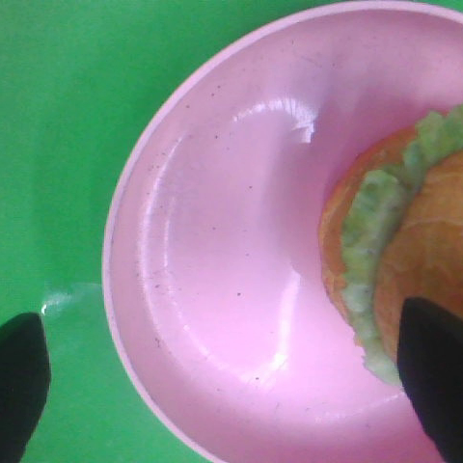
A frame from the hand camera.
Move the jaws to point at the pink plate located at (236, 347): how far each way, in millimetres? 12 mm to the right and 66 mm down
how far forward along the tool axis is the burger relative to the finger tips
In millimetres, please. 41 mm
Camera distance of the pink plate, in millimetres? 224 mm
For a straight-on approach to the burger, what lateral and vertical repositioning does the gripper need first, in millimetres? 67 mm to the right and 16 mm up
